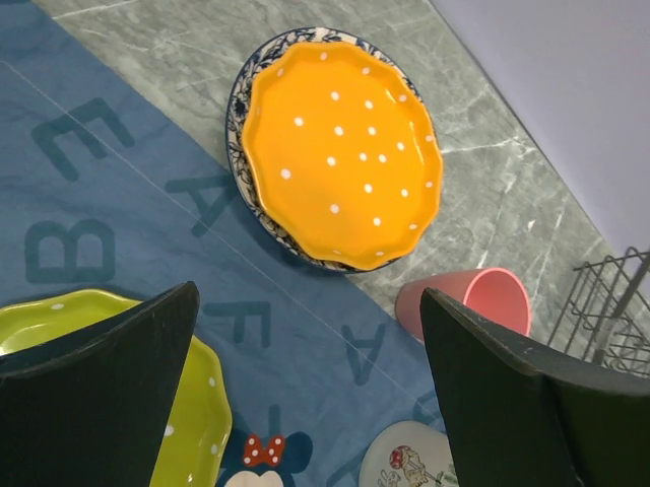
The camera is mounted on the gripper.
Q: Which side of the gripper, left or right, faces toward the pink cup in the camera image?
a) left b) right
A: b)
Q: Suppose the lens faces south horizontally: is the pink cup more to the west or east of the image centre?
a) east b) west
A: b)
